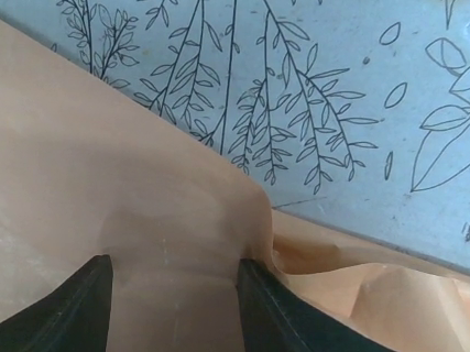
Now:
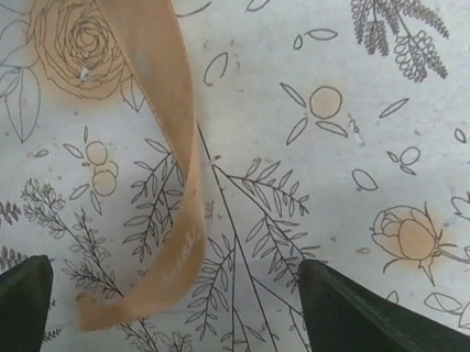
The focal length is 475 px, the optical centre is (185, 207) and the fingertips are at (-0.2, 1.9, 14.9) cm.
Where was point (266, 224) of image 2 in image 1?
out of view
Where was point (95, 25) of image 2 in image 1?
out of view
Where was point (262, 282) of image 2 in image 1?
out of view
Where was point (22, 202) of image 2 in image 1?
out of view
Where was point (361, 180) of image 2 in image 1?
out of view
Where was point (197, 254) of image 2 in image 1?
out of view
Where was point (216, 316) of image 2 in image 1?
[177, 0]
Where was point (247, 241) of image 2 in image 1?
out of view
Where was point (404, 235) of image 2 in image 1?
out of view
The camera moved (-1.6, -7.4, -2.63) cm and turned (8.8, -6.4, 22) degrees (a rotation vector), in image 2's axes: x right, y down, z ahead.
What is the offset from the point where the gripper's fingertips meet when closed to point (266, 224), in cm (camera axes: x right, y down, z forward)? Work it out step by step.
Same point in image 1: out of view, so can't triangulate
Depth by eye: about 15.2 cm
Right of the camera = (x - centre x) * depth / focal length = (266 - 185) * 15.2 / 475 = 2.6 cm
Down from the camera = (y - centre y) * depth / focal length = (224 - 207) * 15.2 / 475 = 0.5 cm
Offset = (right, down, depth) - fingertips = (2.6, 0.5, 15.2) - (-0.2, 1.9, 14.9) = (2.8, -1.4, 0.3) cm
Between the fingers? maybe
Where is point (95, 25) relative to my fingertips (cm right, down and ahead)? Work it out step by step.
Same point in image 1: out of view, so can't triangulate
Depth by eye: about 14.9 cm
Right of the camera = (x - centre x) * depth / focal length = (95 - 185) * 14.9 / 475 = -2.8 cm
Down from the camera = (y - centre y) * depth / focal length = (25 - 207) * 14.9 / 475 = -5.7 cm
Offset = (right, down, depth) - fingertips = (-2.8, -5.7, 14.9) - (-0.2, 1.9, 14.9) = (-2.6, -7.6, 0.0) cm
Between the fingers? no
